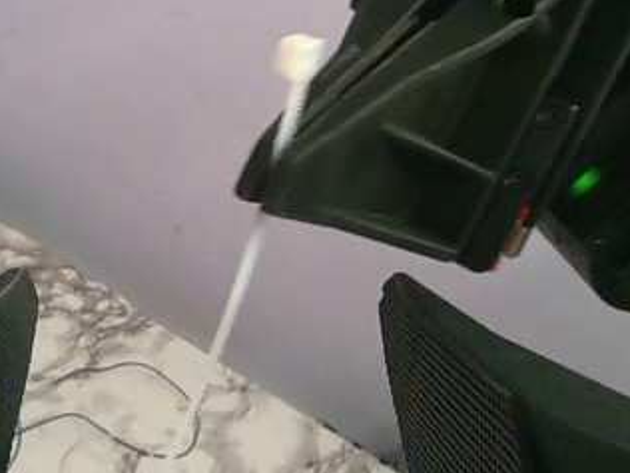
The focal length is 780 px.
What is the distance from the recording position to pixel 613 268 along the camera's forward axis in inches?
11.76

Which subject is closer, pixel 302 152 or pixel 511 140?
pixel 302 152

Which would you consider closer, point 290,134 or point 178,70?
point 290,134

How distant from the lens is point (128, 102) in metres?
0.79

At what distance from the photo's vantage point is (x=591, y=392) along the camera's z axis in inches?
3.72

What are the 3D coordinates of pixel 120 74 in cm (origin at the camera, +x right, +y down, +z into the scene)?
(-19.9, -16.6, 77.6)

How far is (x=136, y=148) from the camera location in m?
0.80

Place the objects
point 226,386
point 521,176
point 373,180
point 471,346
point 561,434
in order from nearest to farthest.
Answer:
point 561,434 → point 471,346 → point 373,180 → point 521,176 → point 226,386

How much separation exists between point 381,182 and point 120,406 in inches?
19.55

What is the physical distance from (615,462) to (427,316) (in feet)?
0.18

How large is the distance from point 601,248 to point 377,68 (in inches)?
6.22

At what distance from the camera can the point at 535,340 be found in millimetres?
780

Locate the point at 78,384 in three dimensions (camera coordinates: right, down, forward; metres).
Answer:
(-0.193, 0.121, 0.627)

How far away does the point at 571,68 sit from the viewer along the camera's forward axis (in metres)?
0.22

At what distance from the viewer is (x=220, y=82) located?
759 mm

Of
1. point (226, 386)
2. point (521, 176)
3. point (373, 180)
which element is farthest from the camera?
point (226, 386)

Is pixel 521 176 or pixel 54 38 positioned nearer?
pixel 521 176

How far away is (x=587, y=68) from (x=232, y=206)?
23.59 inches

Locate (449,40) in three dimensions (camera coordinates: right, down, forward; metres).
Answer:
(0.030, -0.045, 0.182)

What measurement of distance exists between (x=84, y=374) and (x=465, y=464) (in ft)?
1.92

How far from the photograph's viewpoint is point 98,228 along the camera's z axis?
836mm

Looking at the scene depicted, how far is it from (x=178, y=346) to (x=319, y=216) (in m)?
0.59

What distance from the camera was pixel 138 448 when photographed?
0.60 m
